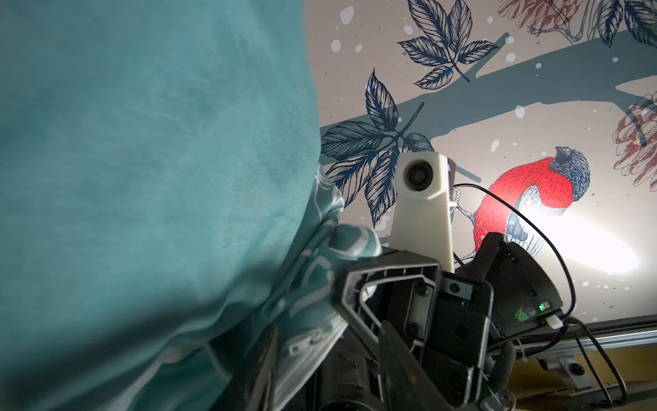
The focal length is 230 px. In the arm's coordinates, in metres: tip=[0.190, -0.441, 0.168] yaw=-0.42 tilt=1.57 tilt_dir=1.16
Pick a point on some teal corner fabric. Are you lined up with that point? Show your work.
Teal corner fabric: at (160, 127)
Spot straight below the gripper: (327, 331)
Offset right in the image ≈ -0.085 m
Offset up in the image ≈ -0.011 m, ignoring height (the point only appears above the landing spot because of the viewpoint)
Image right, in the arm's axes = (cos(yaw), sin(yaw)) = (cos(-0.42), sin(-0.42)) = (0.913, -0.408)
Image up, in the arm's axes = (-sin(yaw), cos(yaw)) = (0.408, 0.913)
Move = offset right · image right + offset up · image up = -0.085 · (0.913, -0.408) + (-0.011) · (0.408, 0.913) = (-0.082, 0.025) m
New position = tip + move = (0.190, -0.441) + (-0.082, 0.025) = (0.108, -0.416) m
Length of the move = √((-0.082)² + 0.025²) = 0.086 m
Lined up (within 0.02 m)? 0.086 ≥ 0.02, so no
